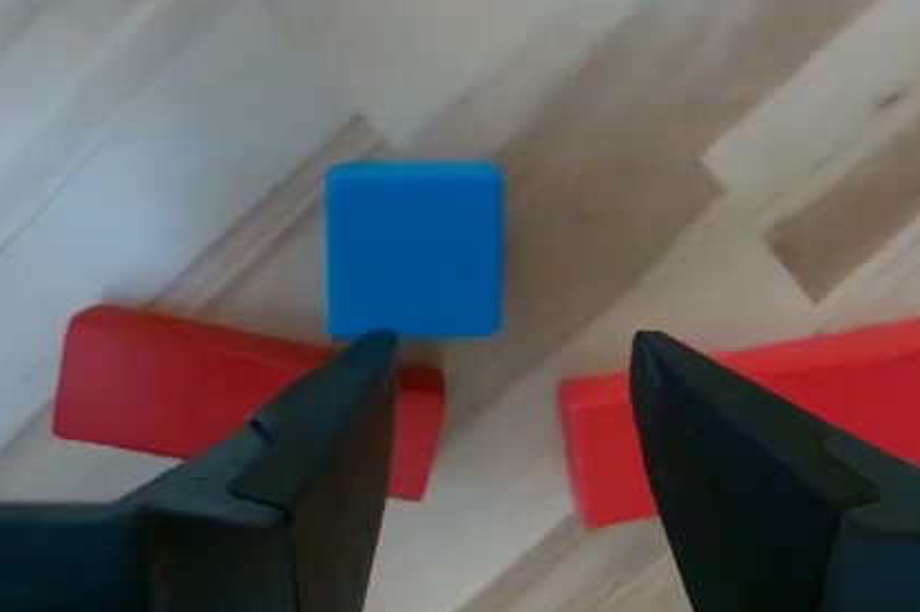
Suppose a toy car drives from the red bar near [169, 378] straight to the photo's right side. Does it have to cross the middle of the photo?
yes
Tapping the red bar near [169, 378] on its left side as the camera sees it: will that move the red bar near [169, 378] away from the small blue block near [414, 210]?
no
